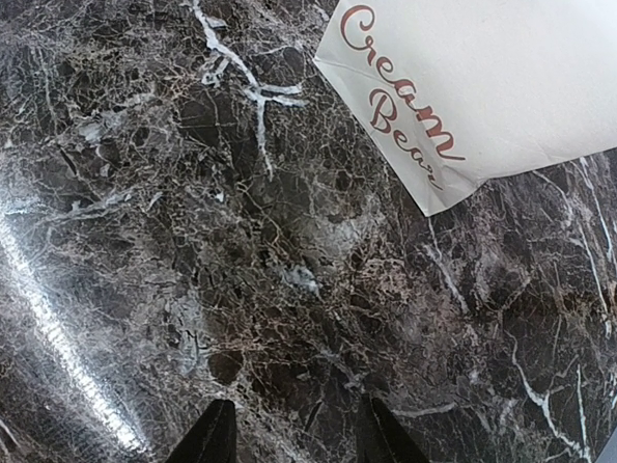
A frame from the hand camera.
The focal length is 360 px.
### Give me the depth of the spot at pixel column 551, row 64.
8 cm from the camera.

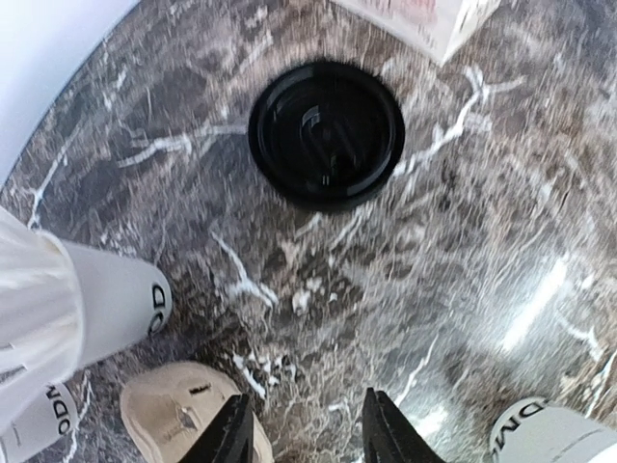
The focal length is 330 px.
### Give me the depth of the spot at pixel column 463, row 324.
20 cm from the camera.

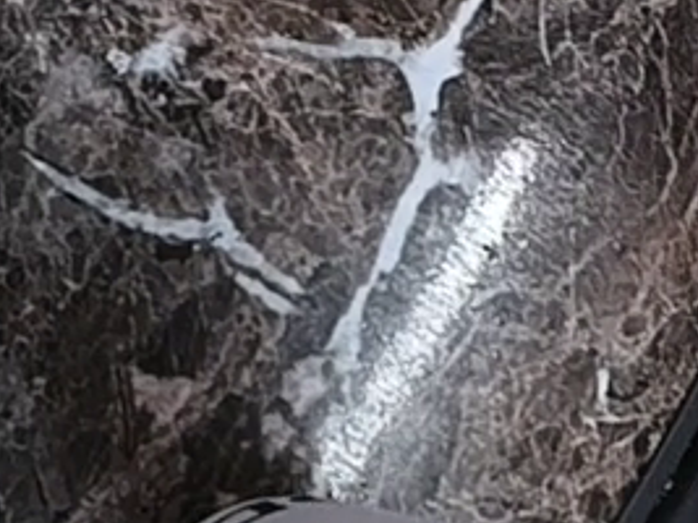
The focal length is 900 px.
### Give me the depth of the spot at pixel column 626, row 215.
24 cm from the camera.

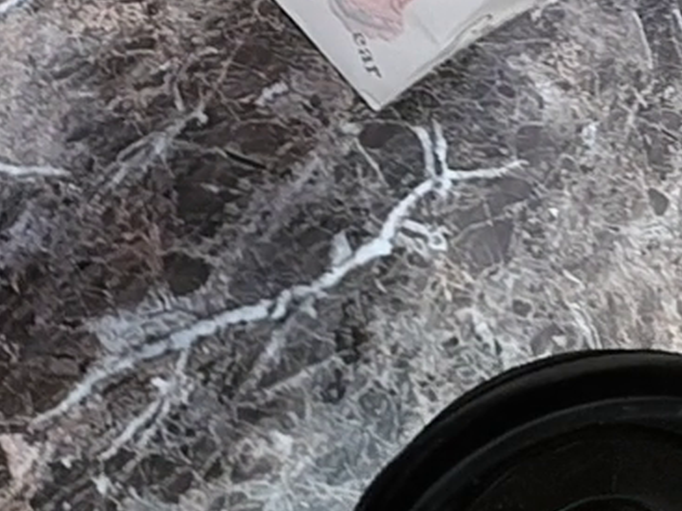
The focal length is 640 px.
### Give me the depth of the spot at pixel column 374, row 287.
24 cm from the camera.

